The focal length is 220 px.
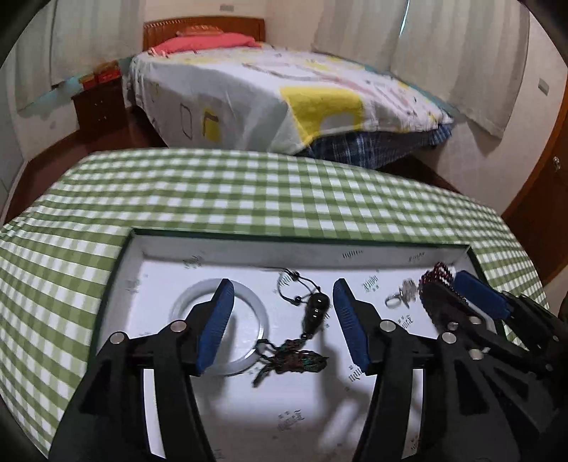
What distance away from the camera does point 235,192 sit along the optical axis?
0.256m

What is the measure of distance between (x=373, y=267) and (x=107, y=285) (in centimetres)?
21.3

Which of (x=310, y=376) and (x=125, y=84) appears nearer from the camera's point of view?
(x=310, y=376)

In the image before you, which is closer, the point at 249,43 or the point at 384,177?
the point at 384,177

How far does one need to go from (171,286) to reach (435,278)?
0.772ft

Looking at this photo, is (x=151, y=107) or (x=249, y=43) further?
(x=249, y=43)

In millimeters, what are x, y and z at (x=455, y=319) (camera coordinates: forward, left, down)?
(91, -101, 53)

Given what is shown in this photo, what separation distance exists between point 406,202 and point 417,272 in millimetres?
148

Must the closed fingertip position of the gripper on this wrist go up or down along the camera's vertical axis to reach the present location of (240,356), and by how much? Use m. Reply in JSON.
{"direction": "down", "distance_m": 0.049}

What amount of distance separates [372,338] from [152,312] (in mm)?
147

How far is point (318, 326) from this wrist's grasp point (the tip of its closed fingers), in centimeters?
4.1

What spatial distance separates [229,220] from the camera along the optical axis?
0.714 feet

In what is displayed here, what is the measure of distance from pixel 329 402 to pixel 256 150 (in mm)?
366

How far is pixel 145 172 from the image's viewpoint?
0.858 feet

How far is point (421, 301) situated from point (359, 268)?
0.235 ft

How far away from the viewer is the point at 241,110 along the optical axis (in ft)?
1.179

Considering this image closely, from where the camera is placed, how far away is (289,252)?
163mm

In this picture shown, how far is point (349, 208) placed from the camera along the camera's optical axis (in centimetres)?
26.2

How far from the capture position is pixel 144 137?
1.253 meters

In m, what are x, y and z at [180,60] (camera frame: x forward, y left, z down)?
(0.610, 0.420, -0.678)

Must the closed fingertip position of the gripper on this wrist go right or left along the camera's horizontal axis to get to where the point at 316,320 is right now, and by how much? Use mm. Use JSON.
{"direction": "right", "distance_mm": 22}

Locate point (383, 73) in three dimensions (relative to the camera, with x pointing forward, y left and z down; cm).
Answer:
(120.3, -74.5, -116.6)

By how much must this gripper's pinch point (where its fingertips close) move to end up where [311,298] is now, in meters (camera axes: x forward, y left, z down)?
(0.017, -0.019, 0.014)

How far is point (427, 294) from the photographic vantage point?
0.121 m

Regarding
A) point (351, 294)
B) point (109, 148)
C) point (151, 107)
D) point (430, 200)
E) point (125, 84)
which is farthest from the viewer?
point (125, 84)

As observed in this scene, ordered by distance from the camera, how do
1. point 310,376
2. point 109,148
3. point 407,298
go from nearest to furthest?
point 310,376, point 407,298, point 109,148

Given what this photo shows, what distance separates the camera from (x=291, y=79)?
37.1 cm
